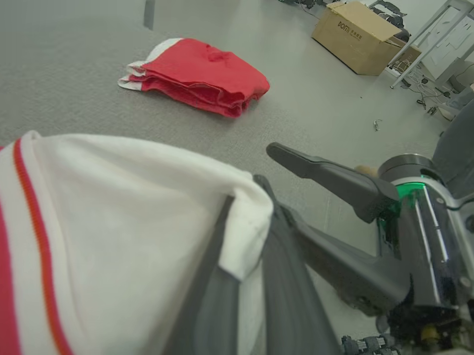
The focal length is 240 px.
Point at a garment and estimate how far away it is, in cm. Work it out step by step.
Position in the image: (200, 74)
Edges: (146, 60), (265, 93)
Size in the image = √((265 - 146)² + (93 - 60)²) = 123 px
Real size ≈ 16.2 cm
Distance = focal length × real size / size in the image = 240 × 16.2 / 123 = 31.6 cm
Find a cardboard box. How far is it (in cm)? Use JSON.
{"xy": [354, 32], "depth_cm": 208.6}
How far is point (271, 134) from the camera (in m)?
0.351
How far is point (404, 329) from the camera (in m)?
0.100
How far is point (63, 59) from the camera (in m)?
0.278
